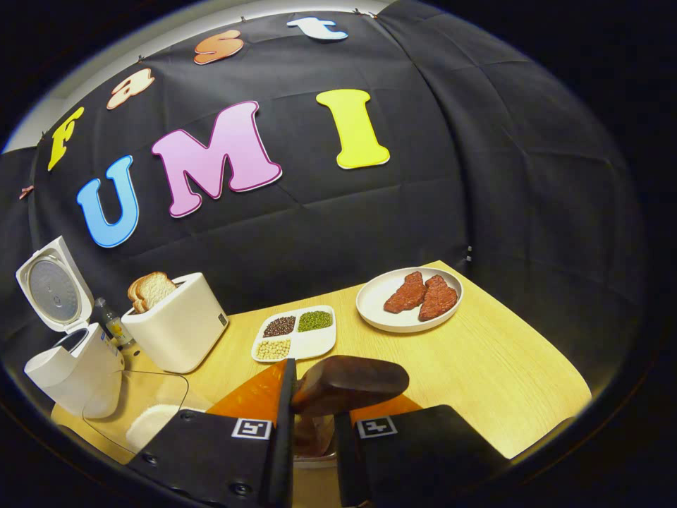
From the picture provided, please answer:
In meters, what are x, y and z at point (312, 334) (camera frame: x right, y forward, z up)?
(-0.044, 0.376, -0.162)

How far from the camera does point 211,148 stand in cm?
49.6

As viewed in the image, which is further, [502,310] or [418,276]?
[418,276]

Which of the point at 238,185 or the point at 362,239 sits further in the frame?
the point at 362,239

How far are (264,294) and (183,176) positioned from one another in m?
0.473

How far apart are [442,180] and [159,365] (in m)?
0.942

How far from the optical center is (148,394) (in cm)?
23.6

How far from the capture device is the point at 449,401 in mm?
188

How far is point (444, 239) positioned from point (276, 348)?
0.618m

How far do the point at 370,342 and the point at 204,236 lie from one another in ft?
1.746

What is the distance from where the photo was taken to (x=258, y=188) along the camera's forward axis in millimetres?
554

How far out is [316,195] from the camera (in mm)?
587

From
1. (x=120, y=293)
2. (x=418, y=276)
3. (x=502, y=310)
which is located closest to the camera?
(x=502, y=310)

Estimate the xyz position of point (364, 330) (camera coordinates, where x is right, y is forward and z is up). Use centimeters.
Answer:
(4.7, 37.2, -14.9)

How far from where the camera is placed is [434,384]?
0.734 feet

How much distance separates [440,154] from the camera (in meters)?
0.616

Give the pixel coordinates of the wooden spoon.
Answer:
(348, 384)

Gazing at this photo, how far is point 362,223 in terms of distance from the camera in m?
0.627
